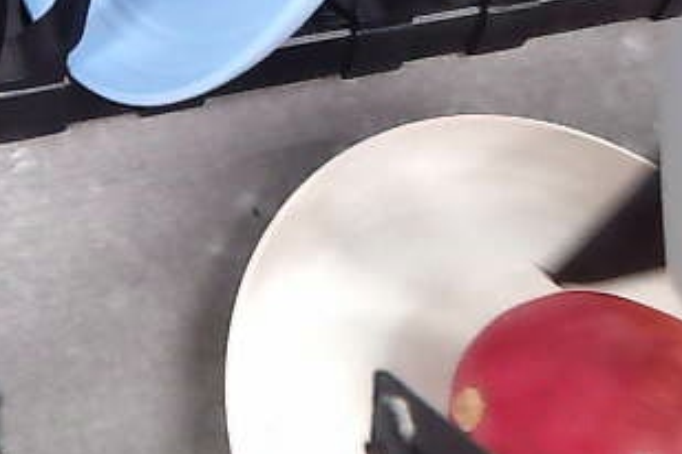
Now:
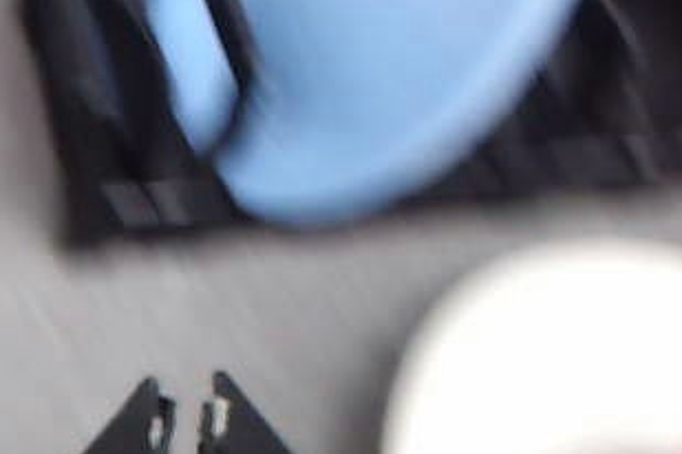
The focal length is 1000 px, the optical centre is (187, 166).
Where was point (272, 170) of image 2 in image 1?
[119, 52]
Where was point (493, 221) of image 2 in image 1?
[351, 81]
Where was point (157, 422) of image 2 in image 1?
on the gripper
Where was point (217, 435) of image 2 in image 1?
on the gripper
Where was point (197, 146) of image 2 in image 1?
[41, 27]
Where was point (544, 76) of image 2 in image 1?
out of view
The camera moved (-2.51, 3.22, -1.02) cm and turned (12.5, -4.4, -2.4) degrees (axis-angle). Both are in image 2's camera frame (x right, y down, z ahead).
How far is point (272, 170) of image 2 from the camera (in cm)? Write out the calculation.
Match in image 1: (119, 52)
Lens distortion: small
Without the rotation = (119, 52) rotated by (-12.5, 4.4, 2.4) degrees = (196, 270)
Disparity in y = 270 − 170 = 100 px
Pixels from centre = 270 − 166 = 104 px
Depth = (focal length × move down − pixels from centre × move ahead) / disparity = (1000 × 3.22 − 104 × (-1.02)) / 100 = (3220 − (-106.08)) / 100 = 3326.08 / 100 = 33.3 cm
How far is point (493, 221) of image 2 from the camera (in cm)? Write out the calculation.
Match in image 1: (351, 81)
Lens distortion: small
Without the rotation = (351, 81) rotated by (-12.5, 4.4, 2.4) degrees = (431, 309)
Disparity in y = 309 − 221 = 88 px
Pixels from centre = 309 − 166 = 143 px
Depth = (focal length × move down − pixels from centre × move ahead) / disparity = (1000 × 3.22 − 143 × (-1.02)) / 88 = (3220 − (-145.86)) / 88 = 3365.86 / 88 = 38.2 cm
